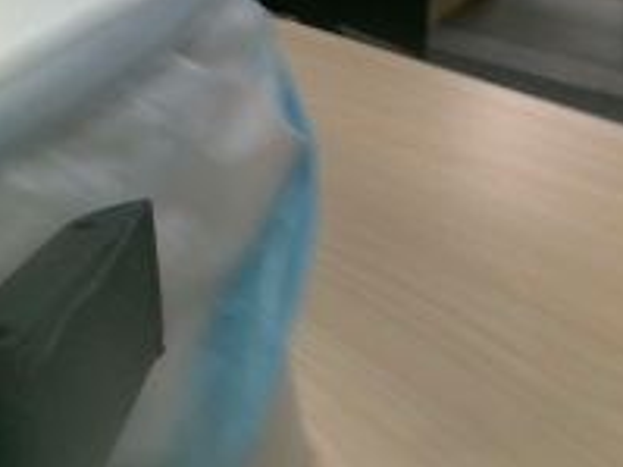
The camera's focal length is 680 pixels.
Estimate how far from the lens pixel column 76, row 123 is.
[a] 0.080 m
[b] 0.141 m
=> b
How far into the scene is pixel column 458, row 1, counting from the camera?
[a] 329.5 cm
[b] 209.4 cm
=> b
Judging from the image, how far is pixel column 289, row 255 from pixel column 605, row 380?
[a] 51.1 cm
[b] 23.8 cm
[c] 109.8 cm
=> b
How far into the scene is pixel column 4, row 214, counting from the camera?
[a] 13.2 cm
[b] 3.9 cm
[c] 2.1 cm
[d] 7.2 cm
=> a
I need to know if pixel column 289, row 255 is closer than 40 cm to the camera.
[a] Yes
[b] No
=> a
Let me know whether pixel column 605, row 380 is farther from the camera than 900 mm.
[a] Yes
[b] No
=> b
